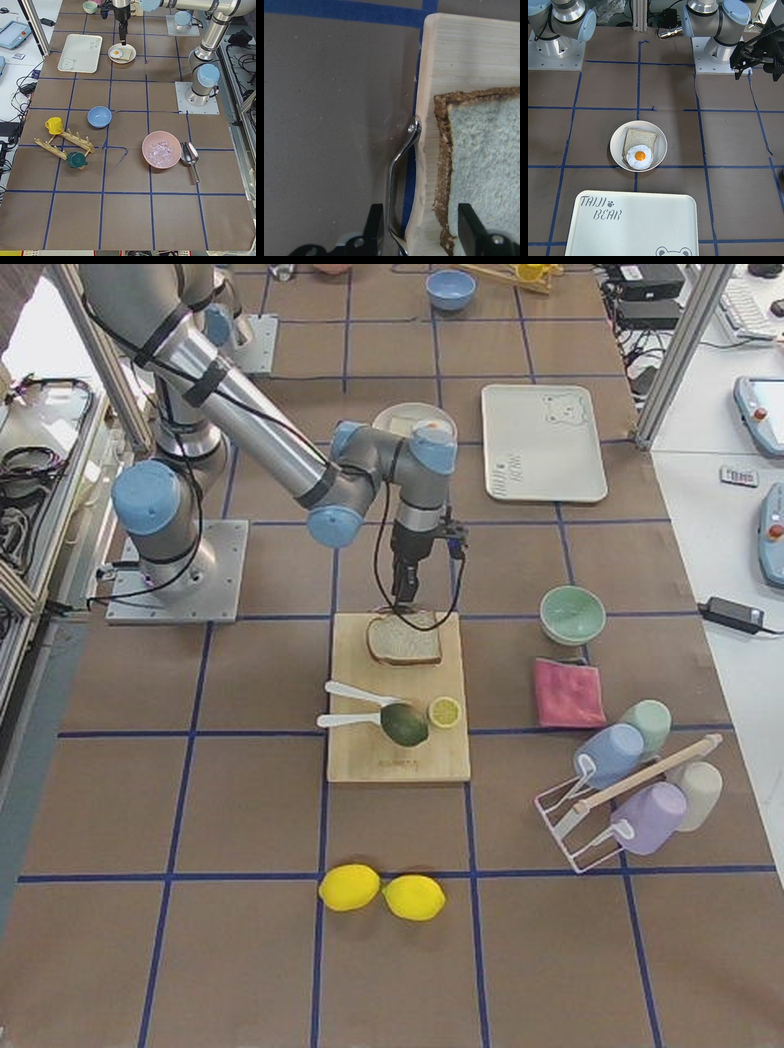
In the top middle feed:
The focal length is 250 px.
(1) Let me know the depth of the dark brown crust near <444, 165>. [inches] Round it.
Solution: ~6 in
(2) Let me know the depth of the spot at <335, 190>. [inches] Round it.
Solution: ~7 in
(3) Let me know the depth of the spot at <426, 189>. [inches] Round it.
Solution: ~7 in
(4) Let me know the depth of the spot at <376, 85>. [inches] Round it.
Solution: ~6 in
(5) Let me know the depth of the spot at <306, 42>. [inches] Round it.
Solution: ~5 in
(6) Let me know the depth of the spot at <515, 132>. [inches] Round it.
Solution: ~6 in
